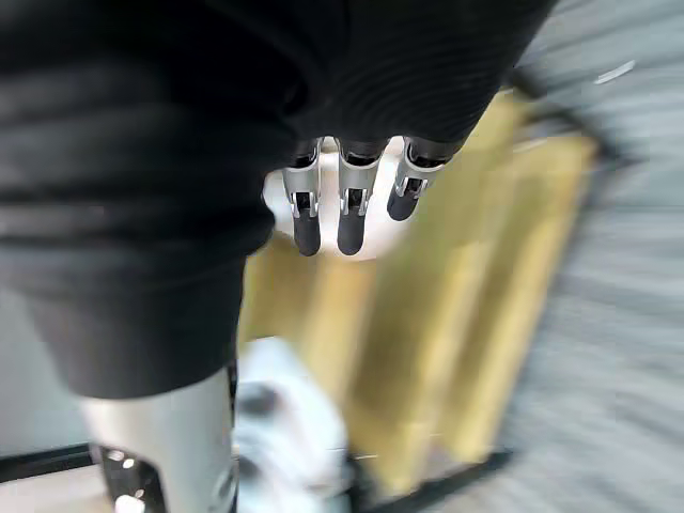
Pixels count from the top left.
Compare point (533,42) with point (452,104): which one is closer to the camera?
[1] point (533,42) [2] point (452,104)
2
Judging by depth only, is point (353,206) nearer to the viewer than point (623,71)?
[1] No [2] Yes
2
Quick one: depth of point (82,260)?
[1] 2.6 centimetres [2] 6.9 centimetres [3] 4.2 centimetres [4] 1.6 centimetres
3
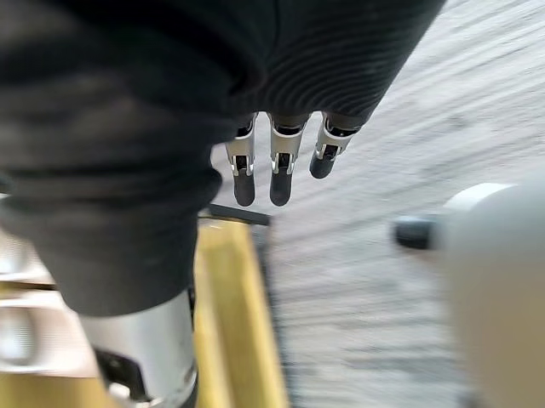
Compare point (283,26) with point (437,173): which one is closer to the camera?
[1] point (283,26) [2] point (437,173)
1
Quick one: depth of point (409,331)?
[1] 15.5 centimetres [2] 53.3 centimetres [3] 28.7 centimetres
2
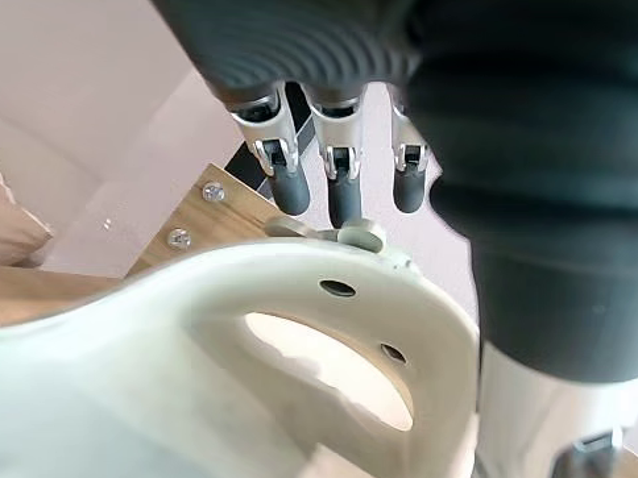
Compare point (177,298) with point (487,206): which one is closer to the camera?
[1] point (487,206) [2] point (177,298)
1
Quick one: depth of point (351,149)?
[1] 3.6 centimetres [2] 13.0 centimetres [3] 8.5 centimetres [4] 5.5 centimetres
2
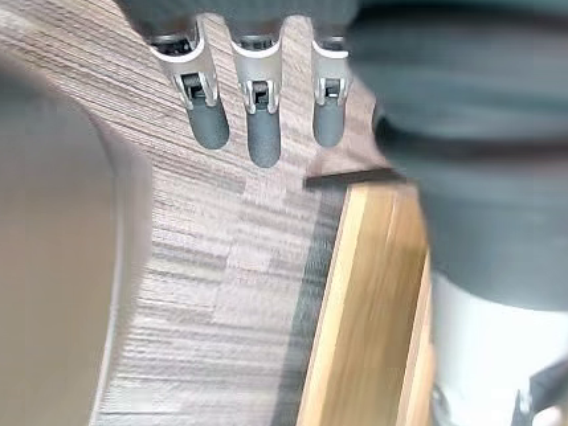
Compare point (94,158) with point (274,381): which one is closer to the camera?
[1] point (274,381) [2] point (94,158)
2
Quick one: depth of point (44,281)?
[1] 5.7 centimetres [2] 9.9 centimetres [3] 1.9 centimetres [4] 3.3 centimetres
2
